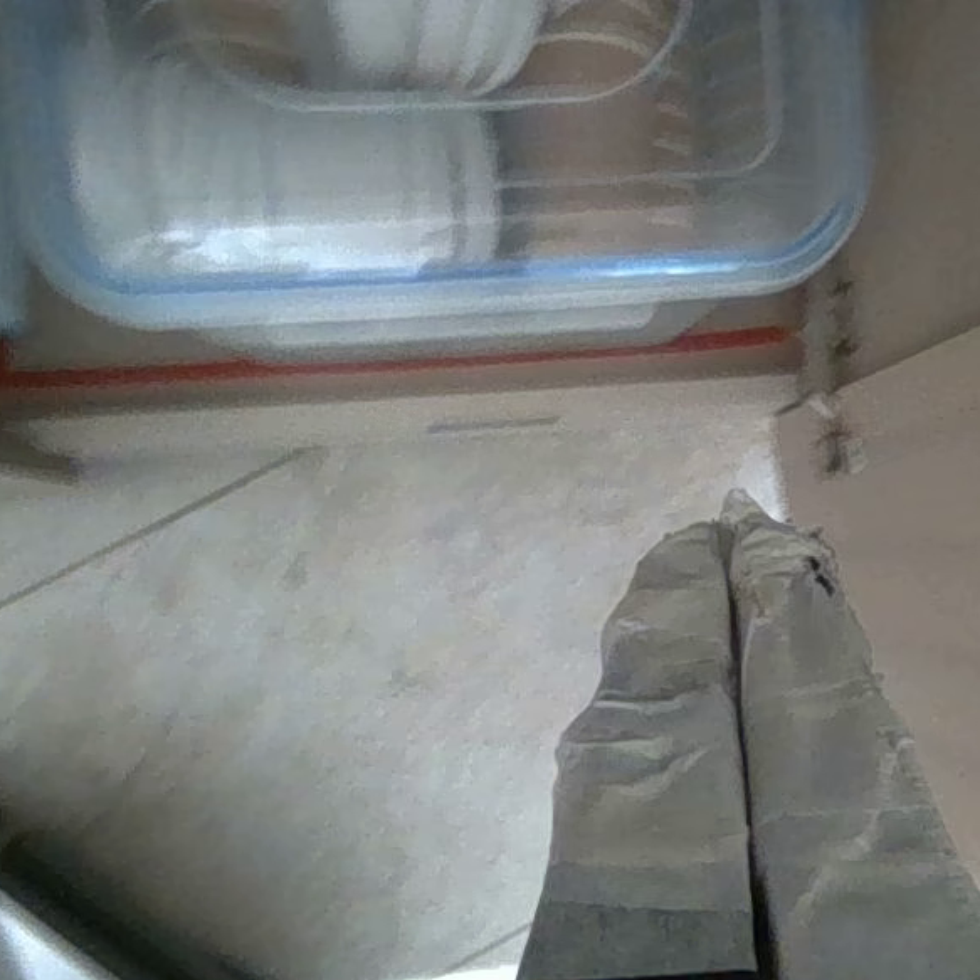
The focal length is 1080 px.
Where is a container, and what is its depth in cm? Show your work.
Location: (644, 187)
Endpoints: (17, 176), (866, 176)
Apparent size = 866 − 17 = 849 px
True size ≈ 30.7 cm
Distance = focal length × true size / apparent size = 1080 × 30.7 / 849 = 39.1 cm
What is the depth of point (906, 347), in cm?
44.4
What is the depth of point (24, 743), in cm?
67.0
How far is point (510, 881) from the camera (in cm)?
70.9
